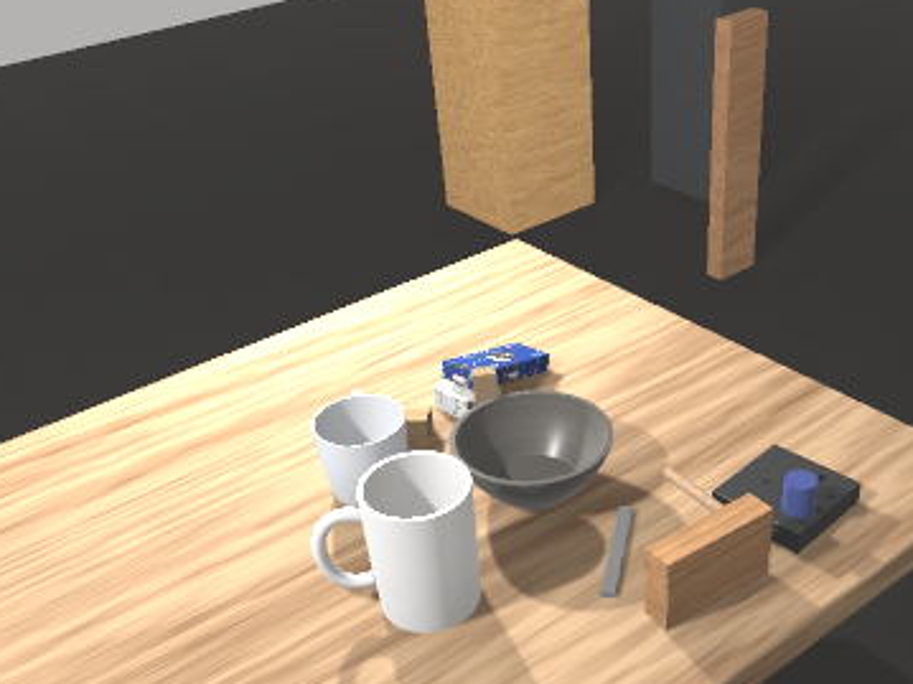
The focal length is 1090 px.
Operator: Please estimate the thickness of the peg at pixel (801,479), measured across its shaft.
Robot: 0.024 m.
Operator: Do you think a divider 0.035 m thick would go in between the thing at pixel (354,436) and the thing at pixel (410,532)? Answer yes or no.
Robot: Yes.
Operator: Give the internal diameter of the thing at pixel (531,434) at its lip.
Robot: 0.118 m.
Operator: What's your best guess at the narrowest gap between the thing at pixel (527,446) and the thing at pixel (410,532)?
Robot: 0.043 m.
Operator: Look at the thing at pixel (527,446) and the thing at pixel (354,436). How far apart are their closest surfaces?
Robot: 0.035 m.
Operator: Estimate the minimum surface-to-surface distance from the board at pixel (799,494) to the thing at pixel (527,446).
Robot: 0.082 m.
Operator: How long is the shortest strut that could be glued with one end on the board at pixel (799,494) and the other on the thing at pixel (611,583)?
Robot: 0.059 m.
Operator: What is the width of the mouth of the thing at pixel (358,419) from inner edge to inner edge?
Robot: 0.070 m.
